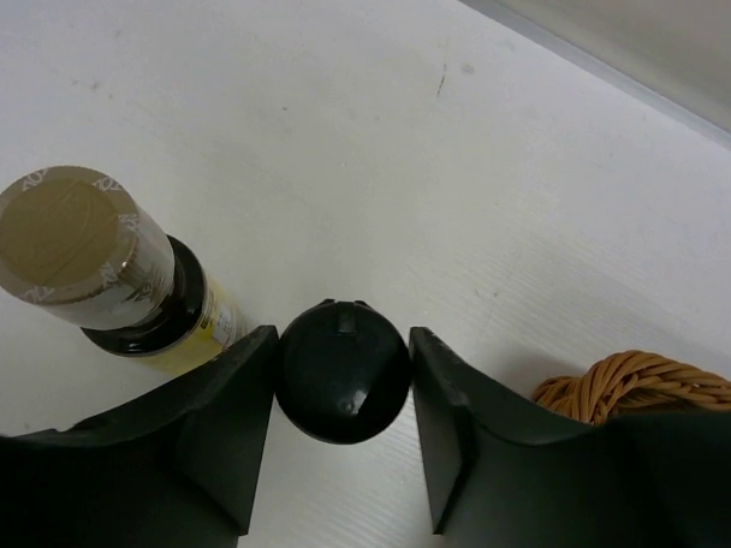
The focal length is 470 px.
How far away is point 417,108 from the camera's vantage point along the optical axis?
285mm

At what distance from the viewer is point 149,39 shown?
0.880ft

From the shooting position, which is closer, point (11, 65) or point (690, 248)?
point (11, 65)

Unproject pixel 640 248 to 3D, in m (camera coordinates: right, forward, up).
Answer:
(0.166, 0.285, 0.016)

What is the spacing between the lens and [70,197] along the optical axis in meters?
0.086

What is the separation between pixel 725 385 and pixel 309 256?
0.651ft

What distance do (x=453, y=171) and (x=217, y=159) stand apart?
13.5 cm

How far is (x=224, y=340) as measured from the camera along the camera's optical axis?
0.169 m

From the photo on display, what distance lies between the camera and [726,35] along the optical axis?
0.970 ft

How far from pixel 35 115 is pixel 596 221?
32.2cm

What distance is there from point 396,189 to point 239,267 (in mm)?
97

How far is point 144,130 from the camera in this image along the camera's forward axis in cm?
25.3

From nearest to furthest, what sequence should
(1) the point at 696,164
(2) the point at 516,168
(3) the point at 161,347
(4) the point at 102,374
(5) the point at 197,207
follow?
(3) the point at 161,347, (4) the point at 102,374, (5) the point at 197,207, (2) the point at 516,168, (1) the point at 696,164

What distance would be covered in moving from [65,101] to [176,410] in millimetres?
244

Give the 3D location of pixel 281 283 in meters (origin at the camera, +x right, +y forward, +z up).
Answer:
(-0.044, 0.244, -0.005)

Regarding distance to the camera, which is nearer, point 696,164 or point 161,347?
point 161,347

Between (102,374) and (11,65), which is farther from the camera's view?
(11,65)

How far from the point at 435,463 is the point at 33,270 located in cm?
8.7

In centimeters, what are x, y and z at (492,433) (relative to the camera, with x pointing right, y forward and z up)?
(1.8, 6.5, -2.2)

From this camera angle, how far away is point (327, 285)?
0.248 meters

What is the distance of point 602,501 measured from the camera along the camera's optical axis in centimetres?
3.9

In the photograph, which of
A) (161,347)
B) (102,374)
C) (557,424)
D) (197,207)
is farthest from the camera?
(197,207)

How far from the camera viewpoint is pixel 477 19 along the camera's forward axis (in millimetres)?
311
